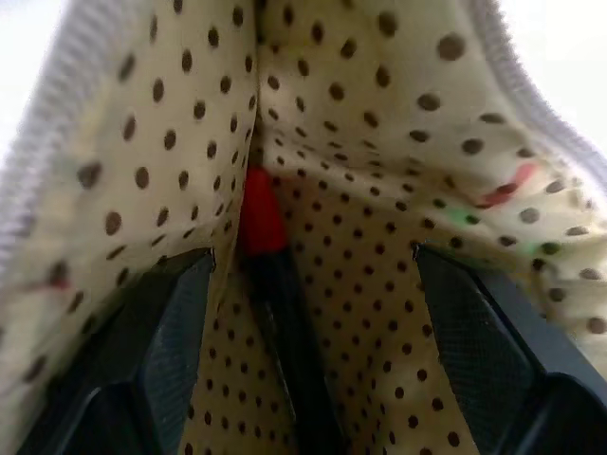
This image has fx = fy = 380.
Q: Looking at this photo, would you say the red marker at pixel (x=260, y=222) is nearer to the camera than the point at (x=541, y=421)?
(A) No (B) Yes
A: A
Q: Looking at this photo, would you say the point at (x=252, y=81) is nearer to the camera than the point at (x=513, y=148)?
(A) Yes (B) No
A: B
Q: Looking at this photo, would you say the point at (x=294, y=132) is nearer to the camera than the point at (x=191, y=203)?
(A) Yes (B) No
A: B
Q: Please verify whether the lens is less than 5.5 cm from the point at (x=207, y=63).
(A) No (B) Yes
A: A
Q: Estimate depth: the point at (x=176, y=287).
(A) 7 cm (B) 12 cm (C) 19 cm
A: A
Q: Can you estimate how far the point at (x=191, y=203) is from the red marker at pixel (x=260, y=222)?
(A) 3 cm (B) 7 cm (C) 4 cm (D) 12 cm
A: C
